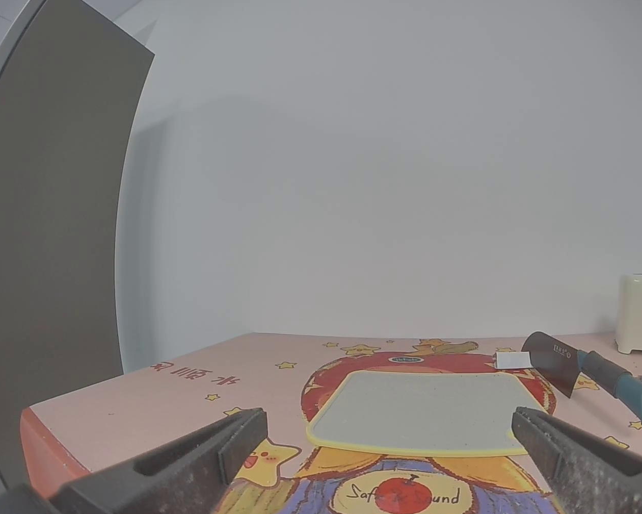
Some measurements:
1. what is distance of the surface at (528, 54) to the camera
47.8 cm
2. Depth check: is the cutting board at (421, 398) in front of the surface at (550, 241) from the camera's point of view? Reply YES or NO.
YES
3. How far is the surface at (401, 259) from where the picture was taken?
57.7 cm
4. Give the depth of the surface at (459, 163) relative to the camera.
53.9 cm
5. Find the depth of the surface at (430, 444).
19.0 cm
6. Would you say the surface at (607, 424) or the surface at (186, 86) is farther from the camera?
the surface at (186, 86)
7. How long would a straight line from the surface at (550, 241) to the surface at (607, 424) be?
46.3 cm
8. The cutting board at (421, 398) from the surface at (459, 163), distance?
50.4 cm
